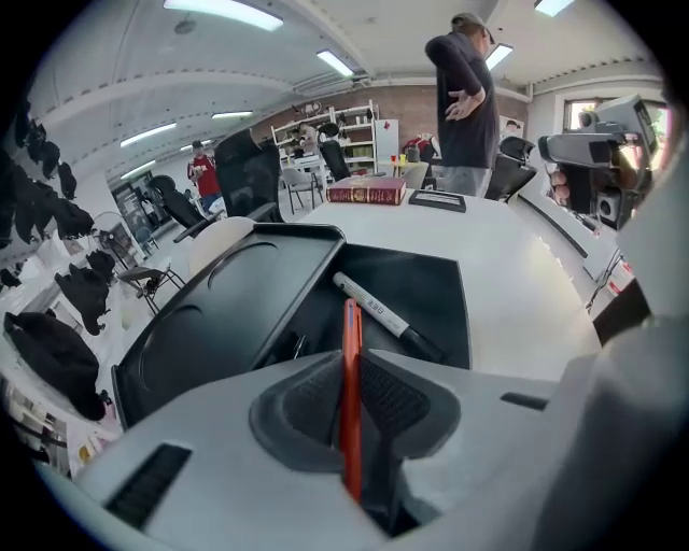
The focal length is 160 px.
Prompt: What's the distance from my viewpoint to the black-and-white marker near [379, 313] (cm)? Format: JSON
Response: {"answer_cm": 14.9}

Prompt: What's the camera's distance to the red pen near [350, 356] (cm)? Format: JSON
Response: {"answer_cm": 11.0}

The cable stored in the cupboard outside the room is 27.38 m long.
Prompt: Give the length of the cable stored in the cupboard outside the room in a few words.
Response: 27.38 m

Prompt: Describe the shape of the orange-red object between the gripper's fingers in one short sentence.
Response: It is long, thin and straight.

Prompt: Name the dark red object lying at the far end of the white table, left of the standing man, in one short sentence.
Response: It is a thick book with a dark red cover.

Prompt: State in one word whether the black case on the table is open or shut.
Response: Open

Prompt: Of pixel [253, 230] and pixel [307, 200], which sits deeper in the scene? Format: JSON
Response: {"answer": "pixel [307, 200]"}

